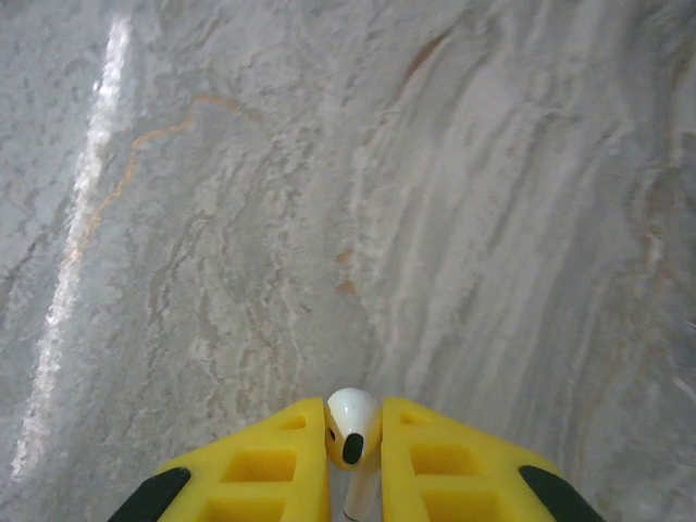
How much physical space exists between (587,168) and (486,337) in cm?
5.7

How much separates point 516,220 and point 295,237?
0.060 meters

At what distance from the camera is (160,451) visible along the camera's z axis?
0.098 metres

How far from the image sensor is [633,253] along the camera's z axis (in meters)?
0.121

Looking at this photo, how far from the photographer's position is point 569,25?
12.0cm

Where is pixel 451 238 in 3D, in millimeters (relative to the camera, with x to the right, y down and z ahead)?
(27, -6, 112)

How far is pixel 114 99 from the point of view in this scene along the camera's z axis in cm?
9.9

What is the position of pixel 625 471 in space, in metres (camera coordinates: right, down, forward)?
(0.078, 0.059, 0.118)

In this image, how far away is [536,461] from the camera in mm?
65

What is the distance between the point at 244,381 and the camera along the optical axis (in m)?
0.102

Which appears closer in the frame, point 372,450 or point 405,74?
point 372,450

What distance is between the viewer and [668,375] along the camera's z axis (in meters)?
0.122

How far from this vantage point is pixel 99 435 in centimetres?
9.6

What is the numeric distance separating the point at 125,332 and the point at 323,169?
61mm

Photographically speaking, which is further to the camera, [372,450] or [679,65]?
[679,65]

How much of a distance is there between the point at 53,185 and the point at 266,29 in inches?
2.47

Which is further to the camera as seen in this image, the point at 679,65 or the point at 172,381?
the point at 679,65
